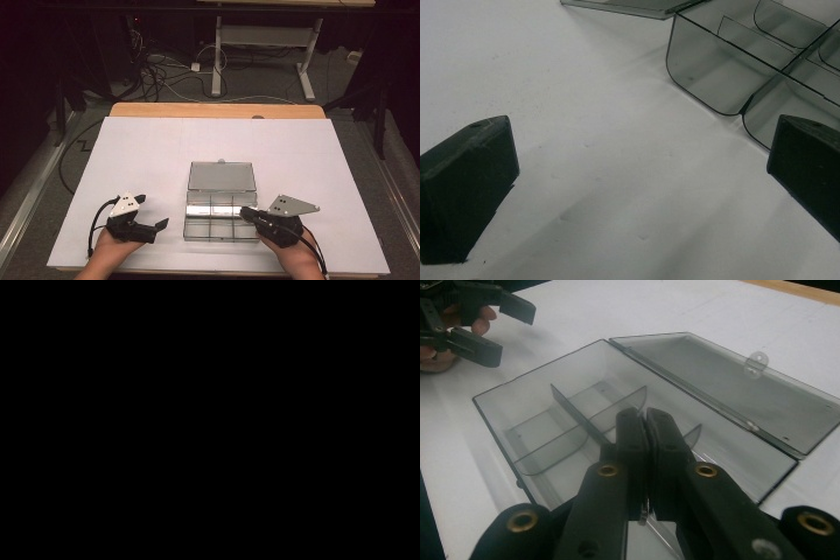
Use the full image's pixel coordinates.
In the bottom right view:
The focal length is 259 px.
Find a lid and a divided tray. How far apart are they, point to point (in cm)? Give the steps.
Lid: at (726, 381), depth ≈ 25.3 cm
Divided tray: at (497, 407), depth ≈ 21.3 cm
Gap across the image ≈ 20.8 cm
Depth gap = 25.3 − 21.3 = 4.0 cm
Total distance = √(gap across the image² + depth gap²) = √(20.8² + 4.0²) = 21.2 cm
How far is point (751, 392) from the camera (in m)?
0.240
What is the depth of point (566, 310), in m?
0.384
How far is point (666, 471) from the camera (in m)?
0.078
